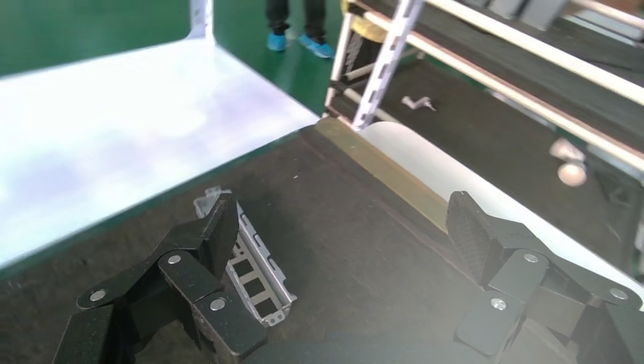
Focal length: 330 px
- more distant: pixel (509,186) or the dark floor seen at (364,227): Pixel (509,186)
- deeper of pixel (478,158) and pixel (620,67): Pixel (478,158)
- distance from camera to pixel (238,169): 368 mm
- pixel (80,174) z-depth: 429 mm
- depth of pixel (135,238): 296 mm
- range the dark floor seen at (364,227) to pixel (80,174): 376 mm
